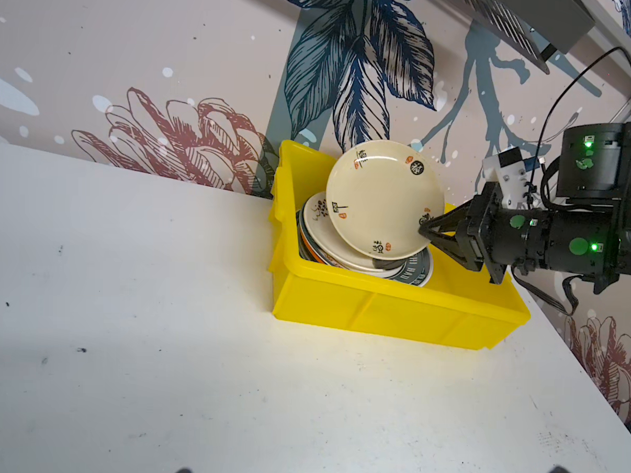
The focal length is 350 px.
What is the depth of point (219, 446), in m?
0.297
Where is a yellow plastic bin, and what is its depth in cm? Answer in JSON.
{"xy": [391, 310], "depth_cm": 43.6}
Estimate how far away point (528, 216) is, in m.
0.355
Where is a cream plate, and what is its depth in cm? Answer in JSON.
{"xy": [383, 201], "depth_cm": 46.7}
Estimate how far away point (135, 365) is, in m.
0.306
